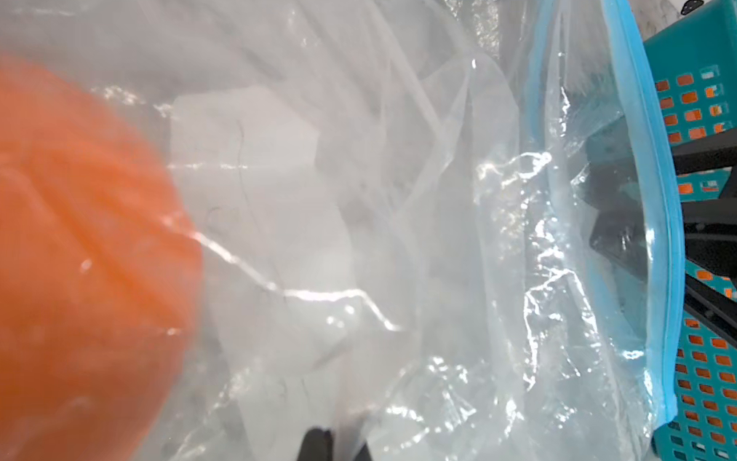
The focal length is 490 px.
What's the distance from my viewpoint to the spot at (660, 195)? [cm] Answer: ~16.9 centimeters
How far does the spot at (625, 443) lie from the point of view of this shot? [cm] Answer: ~18.7 centimeters
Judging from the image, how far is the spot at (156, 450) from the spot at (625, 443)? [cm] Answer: ~15.7 centimeters
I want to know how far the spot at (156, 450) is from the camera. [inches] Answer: ~5.1 inches
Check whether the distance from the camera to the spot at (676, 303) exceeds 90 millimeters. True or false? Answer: true
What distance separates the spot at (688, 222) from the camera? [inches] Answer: ~6.9 inches
